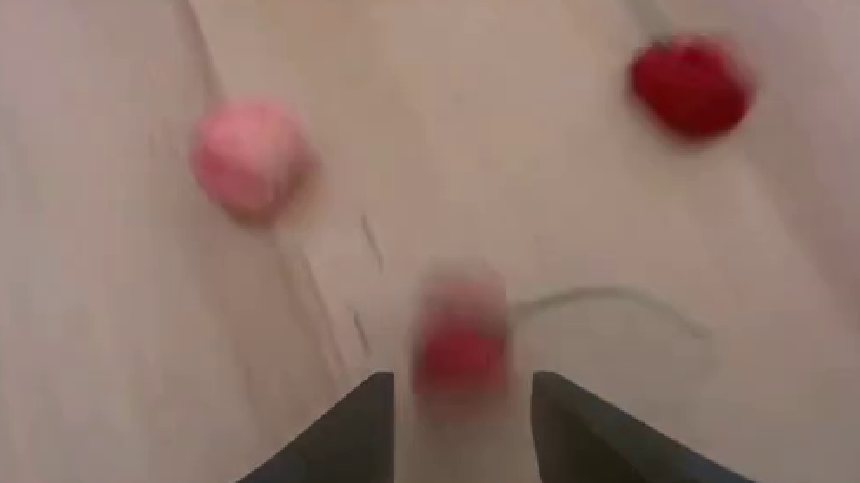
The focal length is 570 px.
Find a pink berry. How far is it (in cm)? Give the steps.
Pixel: (249, 155)
Edges: (215, 201), (282, 112)
Size in the image = sqrt((282 - 215)^2 + (201 - 112)^2) = 111 px
True size: about 2.6 cm
Distance = focal length * true size / size in the image = 570 * 2.6 / 111 = 13.4 cm
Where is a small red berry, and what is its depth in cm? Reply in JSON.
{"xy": [461, 346], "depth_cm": 12.7}
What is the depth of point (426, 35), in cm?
14.9
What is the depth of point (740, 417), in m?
0.12
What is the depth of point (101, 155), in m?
0.15
